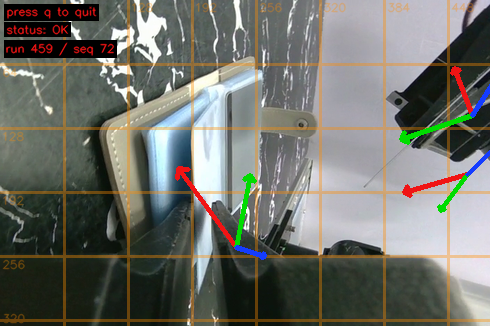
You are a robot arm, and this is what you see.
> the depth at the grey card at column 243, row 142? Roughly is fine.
207 mm
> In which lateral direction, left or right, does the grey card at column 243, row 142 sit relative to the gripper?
right
